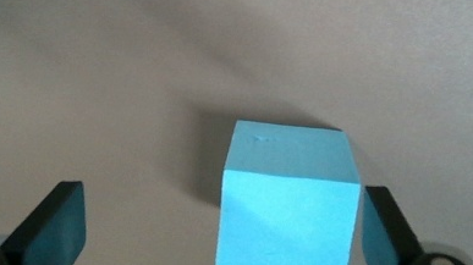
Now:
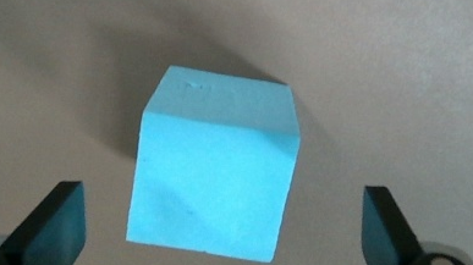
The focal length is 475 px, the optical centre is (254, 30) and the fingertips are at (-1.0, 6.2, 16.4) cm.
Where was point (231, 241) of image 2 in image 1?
out of view
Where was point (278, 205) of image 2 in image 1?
[344, 243]
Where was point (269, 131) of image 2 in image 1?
[332, 179]
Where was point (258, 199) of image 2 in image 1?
[326, 238]
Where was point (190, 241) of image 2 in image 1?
out of view
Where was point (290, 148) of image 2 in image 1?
[352, 193]
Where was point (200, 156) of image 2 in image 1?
[273, 204]
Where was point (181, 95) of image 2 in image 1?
[251, 150]
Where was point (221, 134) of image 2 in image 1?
[290, 183]
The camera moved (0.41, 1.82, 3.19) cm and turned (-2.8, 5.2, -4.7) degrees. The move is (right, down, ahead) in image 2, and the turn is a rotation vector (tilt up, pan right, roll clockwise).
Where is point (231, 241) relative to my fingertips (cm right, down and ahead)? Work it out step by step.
Same point in image 1: out of view, so can't triangulate
Estimated depth ≈ 19.0 cm
Right of the camera = (x - centre x) · depth / focal length = (231 - 254) · 19.0 / 475 = -0.9 cm
Down from the camera = (y - centre y) · depth / focal length = (241 - 30) · 19.0 / 475 = 8.4 cm
From the fingertips = (right, down, depth) - fingertips = (-0.9, 8.4, 19.0) - (-1.0, 6.2, 16.4) = (0.1, 2.2, 2.6) cm
Between the fingers? no
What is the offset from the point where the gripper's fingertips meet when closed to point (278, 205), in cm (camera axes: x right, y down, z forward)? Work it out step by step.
Same point in image 1: (344, 243)
Lens distortion: small, but the parallax is too slight for a reliable depth
Estimated depth ≈ 18.6 cm
Right of the camera = (x - centre x) · depth / focal length = (278 - 254) · 18.6 / 475 = 0.9 cm
Down from the camera = (y - centre y) · depth / focal length = (205 - 30) · 18.6 / 475 = 6.9 cm
From the fingertips = (right, down, depth) - fingertips = (0.9, 6.9, 18.6) - (-1.0, 6.2, 16.4) = (1.9, 0.7, 2.2) cm
Between the fingers? no
